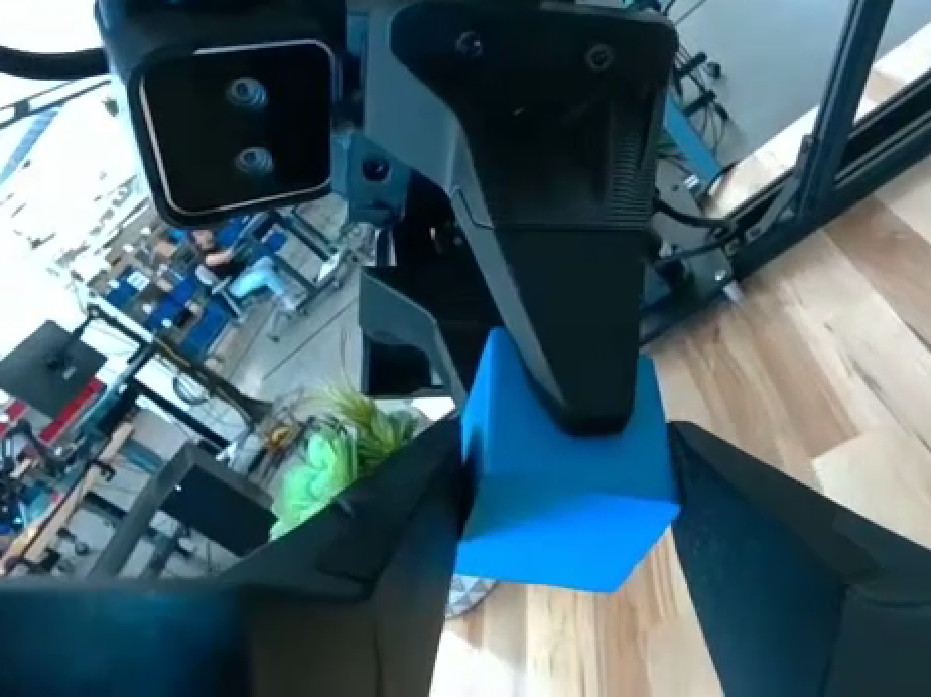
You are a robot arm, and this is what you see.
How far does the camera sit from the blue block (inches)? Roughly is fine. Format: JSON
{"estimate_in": 4}
